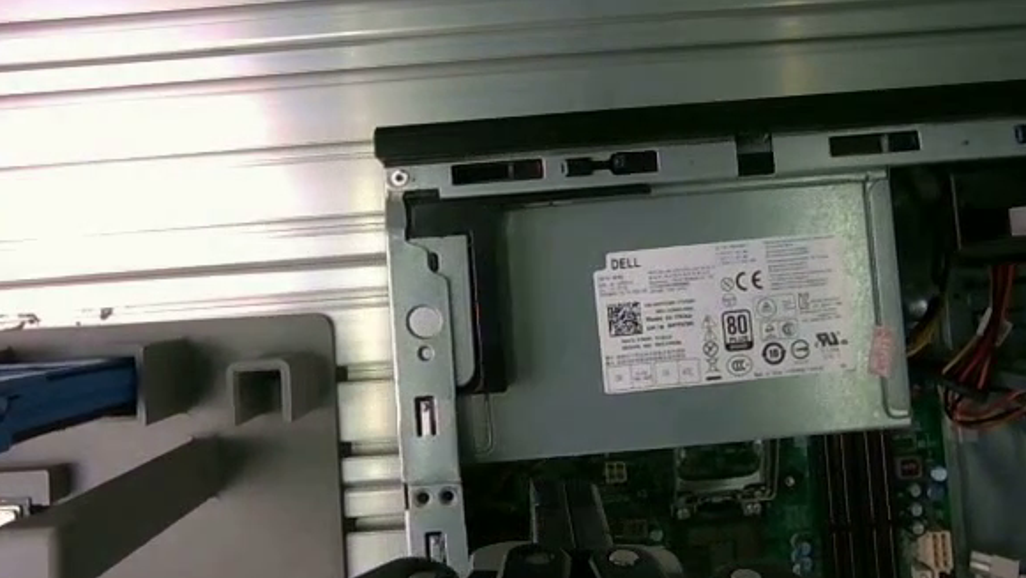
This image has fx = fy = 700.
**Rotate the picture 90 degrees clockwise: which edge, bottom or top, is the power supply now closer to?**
bottom

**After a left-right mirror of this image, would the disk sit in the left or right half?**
right

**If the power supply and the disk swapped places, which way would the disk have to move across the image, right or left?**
right

